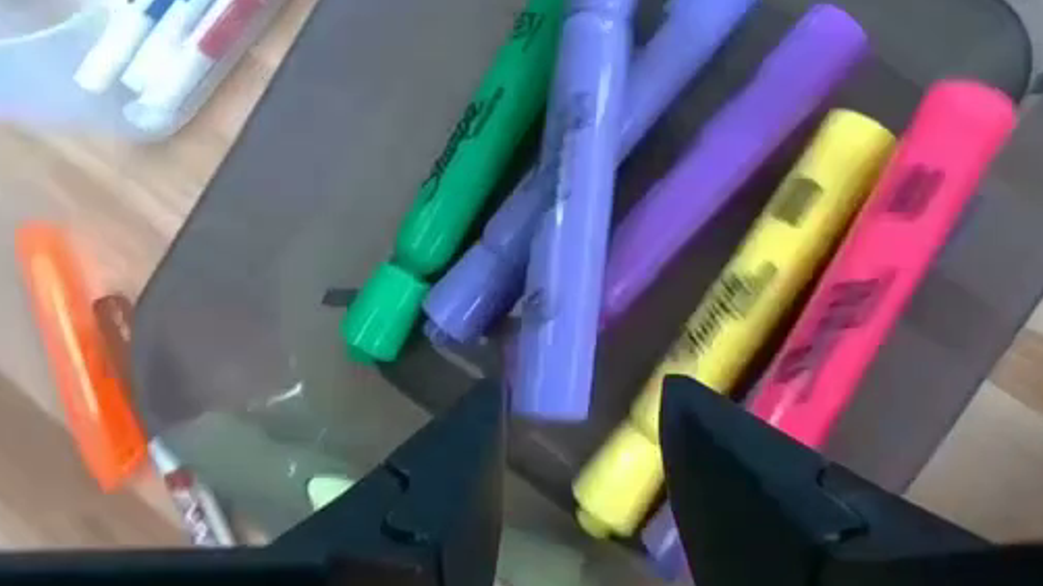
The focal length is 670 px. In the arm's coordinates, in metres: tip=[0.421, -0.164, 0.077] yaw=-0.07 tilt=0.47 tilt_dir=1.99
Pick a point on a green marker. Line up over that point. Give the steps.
Green marker: at (505, 107)
Spot straight below the gripper: (631, 372)
Gap right in the image ~ -0.030 m
Gap up in the image ~ 0.068 m
Image right, in the arm's axes = (cos(yaw), sin(yaw)) = (cos(-0.07), sin(-0.07)) = (0.998, -0.070)
Image up, in the arm's axes = (-sin(yaw), cos(yaw)) = (0.070, 0.998)
Move = gap right * image right + gap up * image up = -0.030 * (0.998, -0.070) + 0.068 * (0.070, 0.998) = (-0.025, 0.070) m
Target = tip + move = (0.421, -0.164) + (-0.025, 0.070) = (0.396, -0.094) m
Distance to move = sqrt((-0.025)**2 + 0.070**2) = 0.074 m
Lined up already (within 0.02 m)? 0.074 >= 0.02, so no
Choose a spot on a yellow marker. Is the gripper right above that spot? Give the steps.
Yellow marker: at (800, 223)
Spot straight below the gripper: (631, 372)
Gap right in the image ~ 0.041 m
Gap up in the image ~ 0.036 m
Image right, in the arm's axes = (cos(yaw), sin(yaw)) = (cos(-0.07), sin(-0.07)) = (0.998, -0.070)
Image up, in the arm's axes = (-sin(yaw), cos(yaw)) = (0.070, 0.998)
Move = gap right * image right + gap up * image up = 0.041 * (0.998, -0.070) + 0.036 * (0.070, 0.998) = (0.043, 0.033) m
Target = tip + move = (0.421, -0.164) + (0.043, 0.033) = (0.464, -0.131) m
Distance to move = sqrt(0.043**2 + 0.033**2) = 0.054 m
Lined up (within 0.02 m)? 0.054 >= 0.02, so no
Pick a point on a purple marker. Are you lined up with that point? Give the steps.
Purple marker: at (815, 57)
Spot straight below the gripper: (631, 372)
Gap right in the image ~ 0.046 m
Gap up in the image ~ 0.076 m
Image right, in the arm's axes = (cos(yaw), sin(yaw)) = (cos(-0.07), sin(-0.07)) = (0.998, -0.070)
Image up, in the arm's axes = (-sin(yaw), cos(yaw)) = (0.070, 0.998)
Move = gap right * image right + gap up * image up = 0.046 * (0.998, -0.070) + 0.076 * (0.070, 0.998) = (0.051, 0.073) m
Target = tip + move = (0.421, -0.164) + (0.051, 0.073) = (0.472, -0.091) m
Distance to move = sqrt(0.051**2 + 0.073**2) = 0.089 m
Lined up (within 0.02 m)? 0.089 >= 0.02, so no
